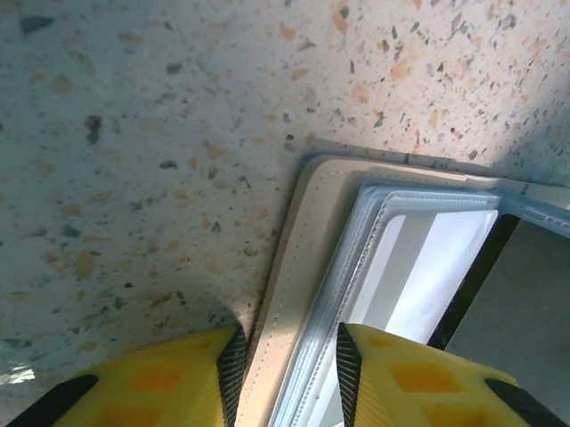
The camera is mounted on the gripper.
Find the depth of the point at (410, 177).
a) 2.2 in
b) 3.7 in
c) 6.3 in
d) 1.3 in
b

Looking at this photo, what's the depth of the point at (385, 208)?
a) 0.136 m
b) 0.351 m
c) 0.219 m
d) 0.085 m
d

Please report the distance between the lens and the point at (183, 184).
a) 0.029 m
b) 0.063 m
b

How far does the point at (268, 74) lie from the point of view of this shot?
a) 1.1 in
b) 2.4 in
b

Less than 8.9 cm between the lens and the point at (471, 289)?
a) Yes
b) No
b

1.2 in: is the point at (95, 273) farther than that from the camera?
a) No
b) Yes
b

